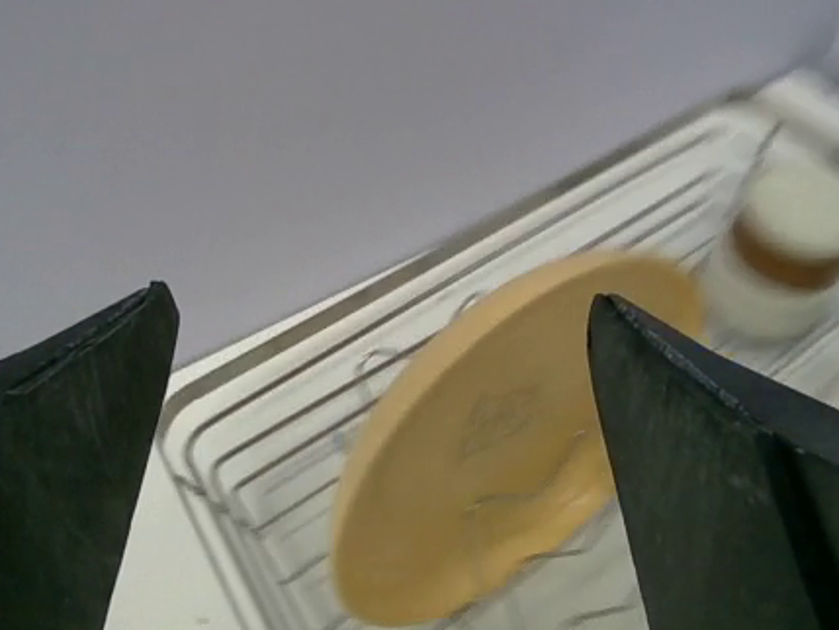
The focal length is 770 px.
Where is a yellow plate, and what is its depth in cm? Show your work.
Pixel: (476, 470)
Opposite edges: (340, 600), (673, 267)
Size in the image = √((673 - 340)² + (600 - 267)²) = 471 px
Actual size ≈ 18.4 cm
Depth = focal length · actual size / size in the image = 770 · 18.4 / 471 = 30.1 cm
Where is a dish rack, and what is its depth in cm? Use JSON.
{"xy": [259, 431], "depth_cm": 44.6}
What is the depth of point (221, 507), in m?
0.414
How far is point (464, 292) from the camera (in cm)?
51.1
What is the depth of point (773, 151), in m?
0.601
